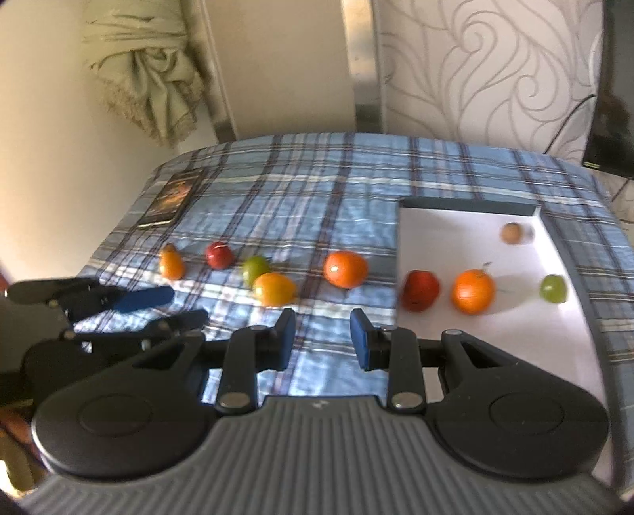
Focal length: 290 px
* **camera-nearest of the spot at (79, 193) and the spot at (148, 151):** The spot at (79, 193)
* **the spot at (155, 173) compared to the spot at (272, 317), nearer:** The spot at (272, 317)
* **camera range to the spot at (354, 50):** 450 mm
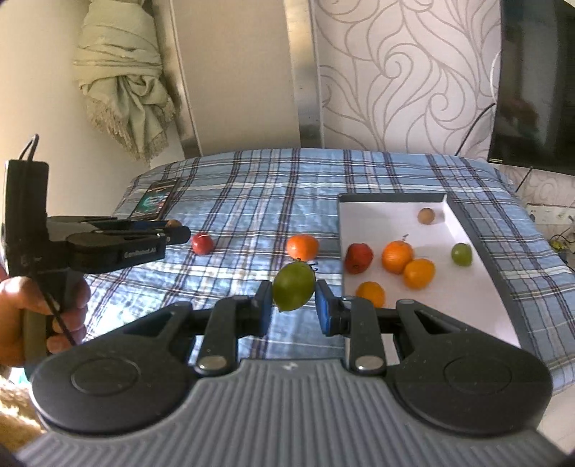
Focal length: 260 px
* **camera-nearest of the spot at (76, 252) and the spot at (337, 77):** The spot at (76, 252)
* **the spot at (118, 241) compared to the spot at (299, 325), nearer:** The spot at (118, 241)
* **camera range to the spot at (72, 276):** 154 mm
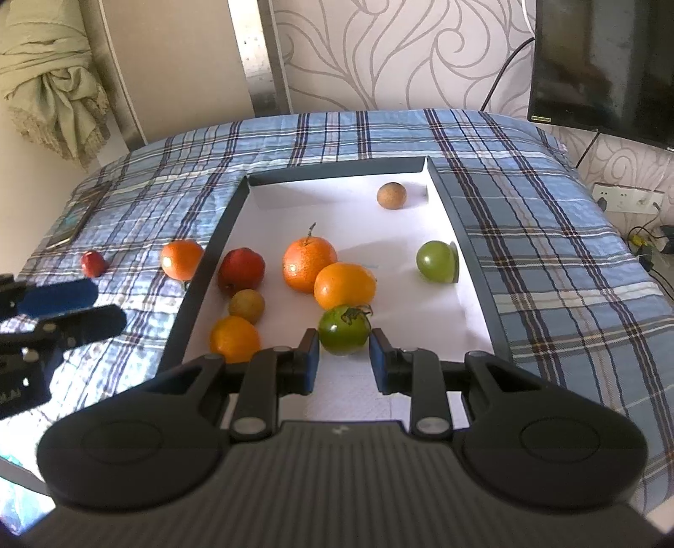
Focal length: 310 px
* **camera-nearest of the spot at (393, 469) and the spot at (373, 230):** The spot at (393, 469)
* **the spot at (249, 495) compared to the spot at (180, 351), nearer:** The spot at (249, 495)
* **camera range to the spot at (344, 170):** 279 mm
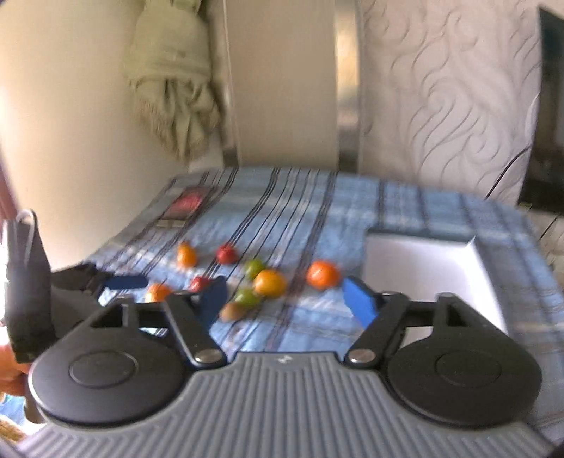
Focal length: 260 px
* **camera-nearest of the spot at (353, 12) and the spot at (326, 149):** The spot at (353, 12)
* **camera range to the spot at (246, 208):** 511 mm
